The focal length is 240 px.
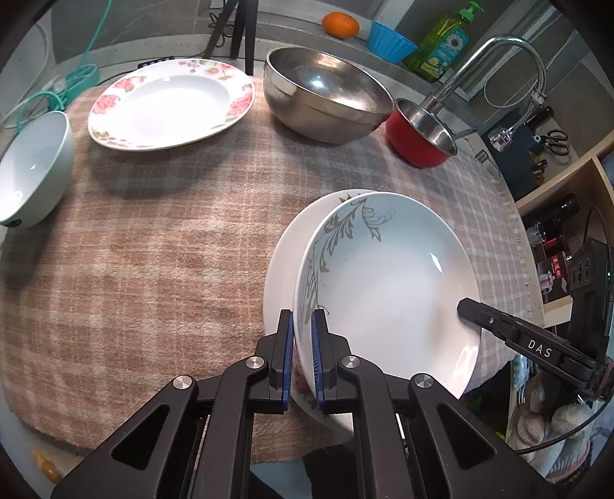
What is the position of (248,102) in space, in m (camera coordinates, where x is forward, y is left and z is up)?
(0.189, 0.053, 0.147)

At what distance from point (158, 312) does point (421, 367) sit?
21.1cm

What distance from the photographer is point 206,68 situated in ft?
0.666

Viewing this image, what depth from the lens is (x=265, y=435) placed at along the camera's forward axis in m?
0.132

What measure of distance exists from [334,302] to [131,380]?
155 mm

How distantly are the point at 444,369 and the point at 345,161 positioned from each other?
0.759 ft

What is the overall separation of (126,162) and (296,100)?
16.3 cm

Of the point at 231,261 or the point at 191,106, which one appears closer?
the point at 231,261

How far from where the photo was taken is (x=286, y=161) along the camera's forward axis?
0.213 metres

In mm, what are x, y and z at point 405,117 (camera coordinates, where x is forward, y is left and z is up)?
(232, -124, 167)

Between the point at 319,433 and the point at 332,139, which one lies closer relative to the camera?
the point at 319,433

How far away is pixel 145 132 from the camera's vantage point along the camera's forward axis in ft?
0.561

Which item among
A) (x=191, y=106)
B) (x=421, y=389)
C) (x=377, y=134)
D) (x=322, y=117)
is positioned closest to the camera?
(x=421, y=389)

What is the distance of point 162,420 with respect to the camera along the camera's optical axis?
1.95 inches

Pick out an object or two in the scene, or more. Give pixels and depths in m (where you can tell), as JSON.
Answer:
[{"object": "pale green bowl", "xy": [32, 164]}, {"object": "steel bowl", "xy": [326, 96]}, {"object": "red bowl", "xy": [422, 134]}, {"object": "rose-patterned plate", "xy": [168, 103], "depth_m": 0.192}, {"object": "tap", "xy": [469, 63]}, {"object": "plain white plate", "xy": [284, 261], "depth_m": 0.148}]

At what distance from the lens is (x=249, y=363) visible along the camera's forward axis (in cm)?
7.6

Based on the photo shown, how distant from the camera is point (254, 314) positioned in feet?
0.530

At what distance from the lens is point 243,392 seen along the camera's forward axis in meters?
0.062
